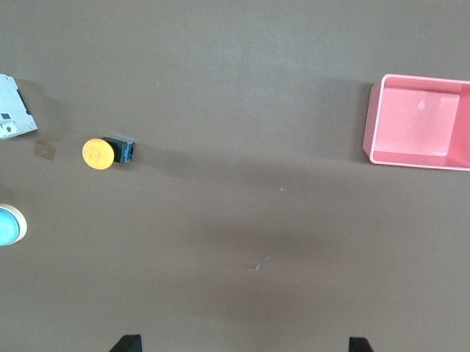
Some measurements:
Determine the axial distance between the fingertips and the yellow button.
29.1 cm
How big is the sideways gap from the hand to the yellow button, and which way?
20.5 cm left
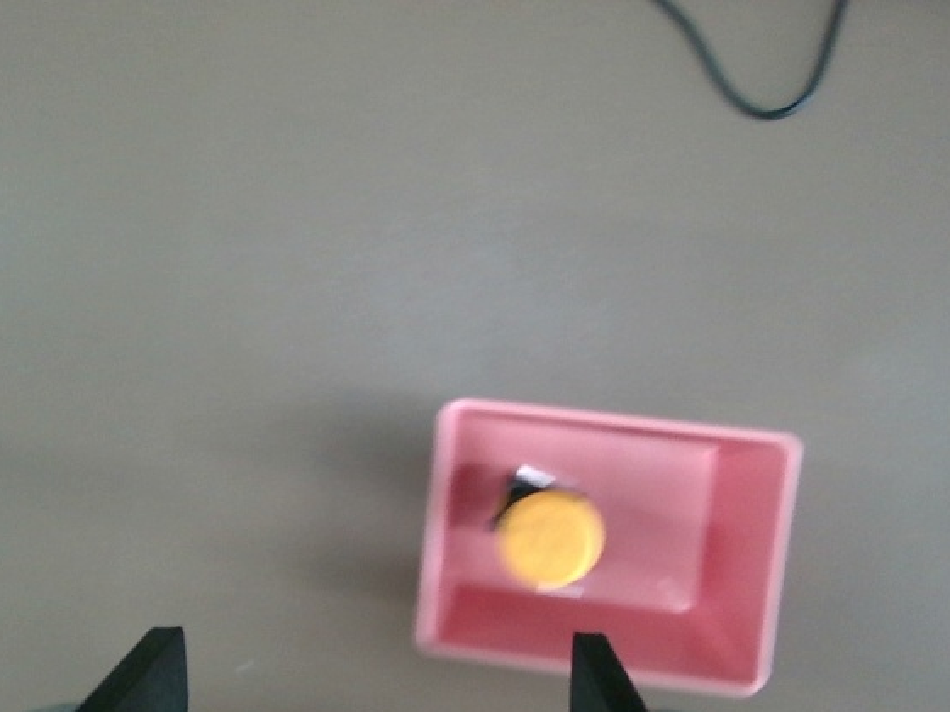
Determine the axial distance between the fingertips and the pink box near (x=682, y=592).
17.1 cm
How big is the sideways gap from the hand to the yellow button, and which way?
6.1 cm right
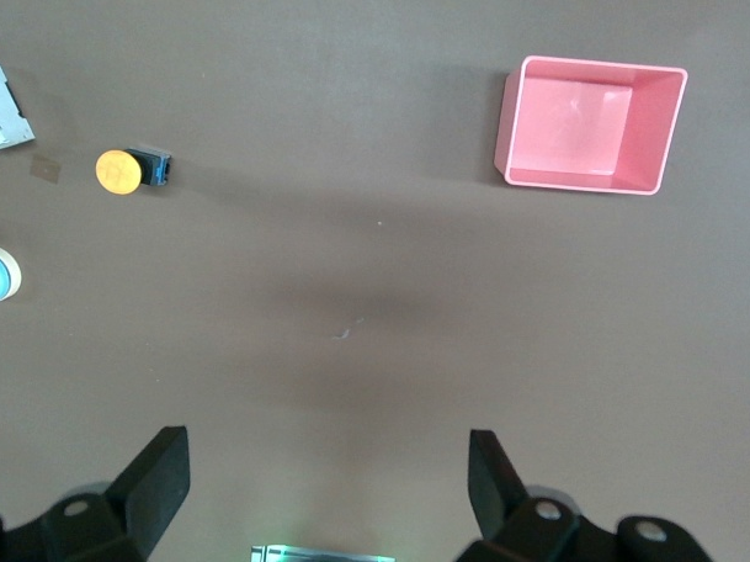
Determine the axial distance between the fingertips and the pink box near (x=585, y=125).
34.0 cm
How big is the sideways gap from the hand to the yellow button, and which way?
20.4 cm left
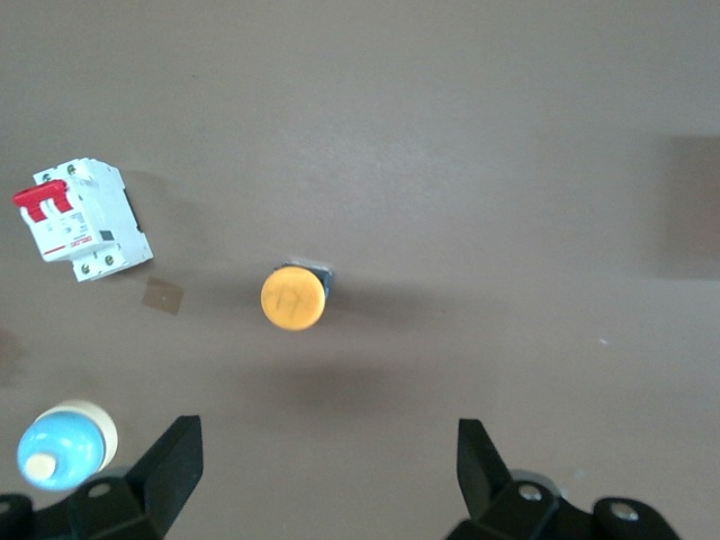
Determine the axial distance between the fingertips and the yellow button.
10.7 cm
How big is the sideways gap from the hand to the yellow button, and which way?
3.0 cm left
